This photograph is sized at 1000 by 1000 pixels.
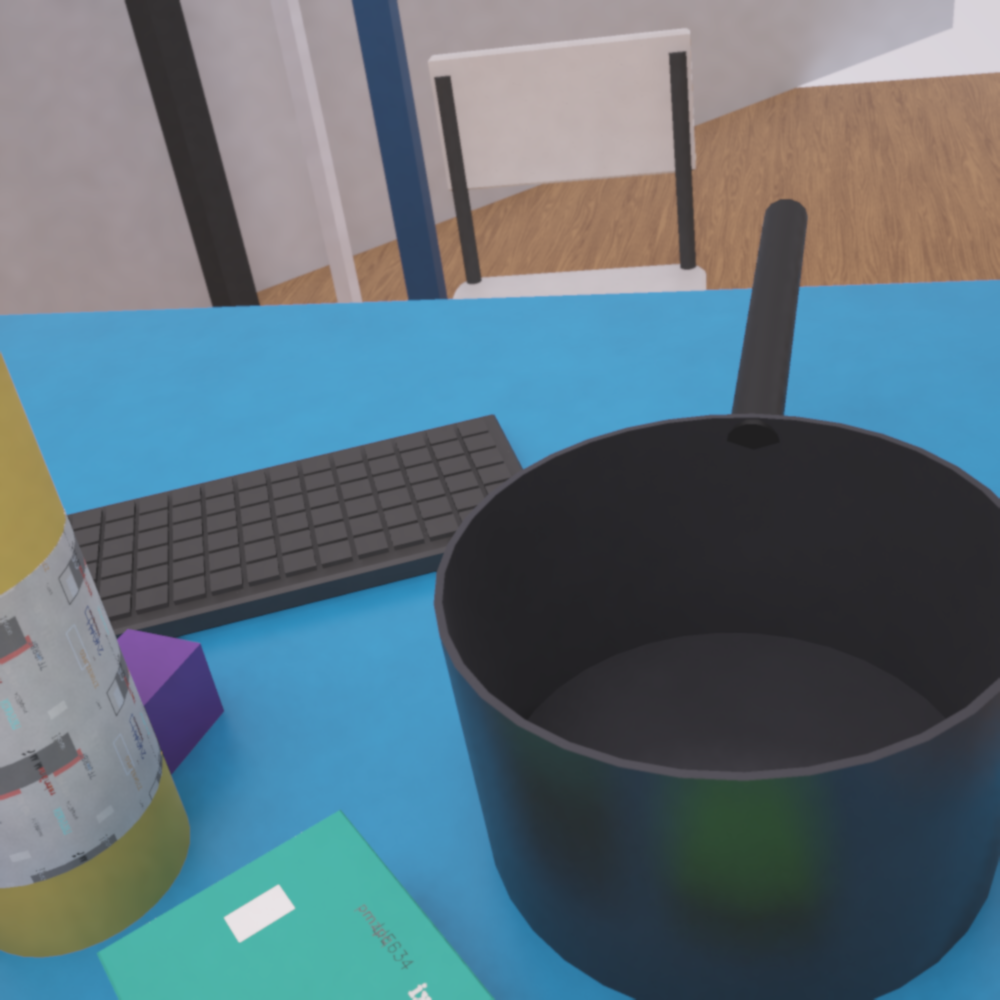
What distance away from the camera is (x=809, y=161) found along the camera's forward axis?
378.2 cm

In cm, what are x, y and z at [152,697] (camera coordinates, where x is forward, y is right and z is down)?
(49.7, -14.6, 8.3)

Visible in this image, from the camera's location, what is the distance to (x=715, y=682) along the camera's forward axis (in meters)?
0.51

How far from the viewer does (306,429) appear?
0.77 m

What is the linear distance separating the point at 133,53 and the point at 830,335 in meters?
2.72

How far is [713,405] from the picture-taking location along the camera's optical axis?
0.72 meters

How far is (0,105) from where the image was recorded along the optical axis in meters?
2.88

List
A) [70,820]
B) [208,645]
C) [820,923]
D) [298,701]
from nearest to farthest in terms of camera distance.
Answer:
[820,923]
[70,820]
[298,701]
[208,645]

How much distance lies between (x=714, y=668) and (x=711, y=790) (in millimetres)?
200

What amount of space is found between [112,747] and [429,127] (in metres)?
3.42

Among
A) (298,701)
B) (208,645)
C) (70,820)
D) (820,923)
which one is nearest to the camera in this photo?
(820,923)

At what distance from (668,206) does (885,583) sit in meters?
3.29

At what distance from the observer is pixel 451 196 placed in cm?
375.3

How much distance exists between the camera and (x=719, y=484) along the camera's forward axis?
0.50 metres

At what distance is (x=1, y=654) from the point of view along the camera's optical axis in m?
0.38

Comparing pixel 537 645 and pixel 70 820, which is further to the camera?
pixel 537 645

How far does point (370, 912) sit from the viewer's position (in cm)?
37.3

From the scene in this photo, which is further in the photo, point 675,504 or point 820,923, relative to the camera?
point 675,504

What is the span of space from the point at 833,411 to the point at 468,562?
337mm

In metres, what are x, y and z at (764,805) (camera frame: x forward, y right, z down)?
(0.324, 0.073, 0.084)

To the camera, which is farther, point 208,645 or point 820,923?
point 208,645

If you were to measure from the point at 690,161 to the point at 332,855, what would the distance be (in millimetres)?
1724

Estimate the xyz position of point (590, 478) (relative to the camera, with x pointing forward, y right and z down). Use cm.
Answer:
(48.6, 3.7, -0.9)
